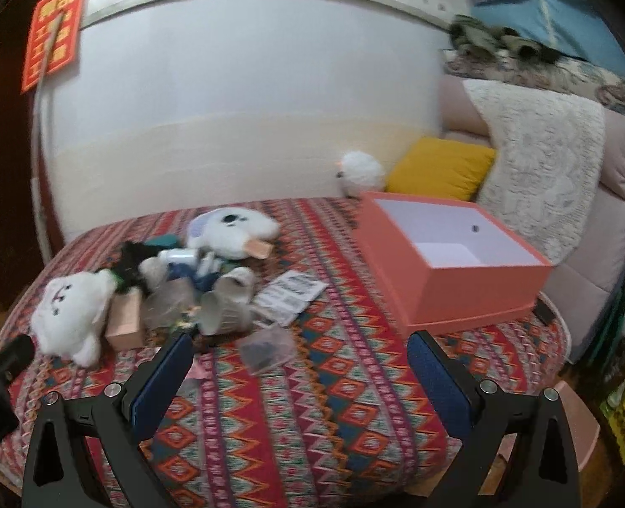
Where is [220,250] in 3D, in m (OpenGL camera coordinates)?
(-0.177, 0.007, -0.480)

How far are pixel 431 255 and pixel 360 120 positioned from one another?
1.910ft

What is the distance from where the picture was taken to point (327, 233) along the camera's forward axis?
68.4 cm

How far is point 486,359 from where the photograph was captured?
330mm

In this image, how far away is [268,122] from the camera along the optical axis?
0.795 metres

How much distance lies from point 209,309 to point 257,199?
644mm

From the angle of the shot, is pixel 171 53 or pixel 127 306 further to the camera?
pixel 171 53

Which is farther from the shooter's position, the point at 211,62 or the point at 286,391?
the point at 211,62

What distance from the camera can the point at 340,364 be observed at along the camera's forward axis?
0.335 meters

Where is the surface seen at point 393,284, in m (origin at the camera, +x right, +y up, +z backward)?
(0.136, -0.051, -0.421)

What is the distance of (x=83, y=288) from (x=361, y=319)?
1.472ft

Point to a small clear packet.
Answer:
(264, 348)

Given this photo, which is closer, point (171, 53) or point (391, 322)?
point (391, 322)

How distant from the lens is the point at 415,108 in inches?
35.27

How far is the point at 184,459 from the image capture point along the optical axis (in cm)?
19.2

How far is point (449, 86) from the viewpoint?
789mm

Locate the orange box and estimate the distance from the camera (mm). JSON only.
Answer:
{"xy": [454, 268], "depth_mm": 310}

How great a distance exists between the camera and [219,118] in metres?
0.738

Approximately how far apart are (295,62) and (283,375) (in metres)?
0.902
